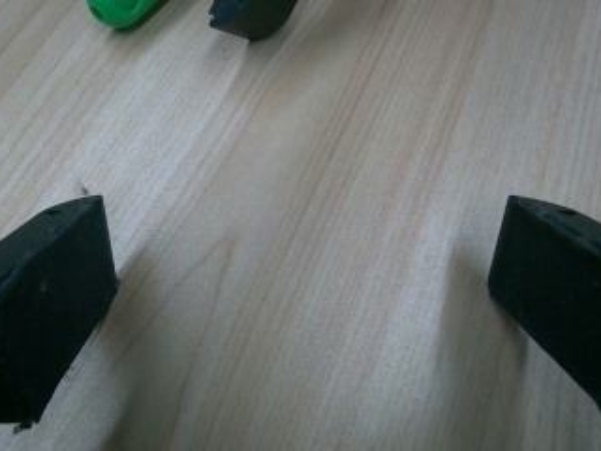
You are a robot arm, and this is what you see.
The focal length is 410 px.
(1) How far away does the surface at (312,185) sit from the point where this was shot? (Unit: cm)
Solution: 10.8 cm.
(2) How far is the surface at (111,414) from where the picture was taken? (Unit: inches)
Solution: 3.3 in.
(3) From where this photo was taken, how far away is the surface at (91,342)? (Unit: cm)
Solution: 8.9 cm.
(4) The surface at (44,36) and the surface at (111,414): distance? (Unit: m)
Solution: 0.113 m.
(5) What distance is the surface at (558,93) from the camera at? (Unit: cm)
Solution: 12.6 cm.
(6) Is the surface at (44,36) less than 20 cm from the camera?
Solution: Yes.
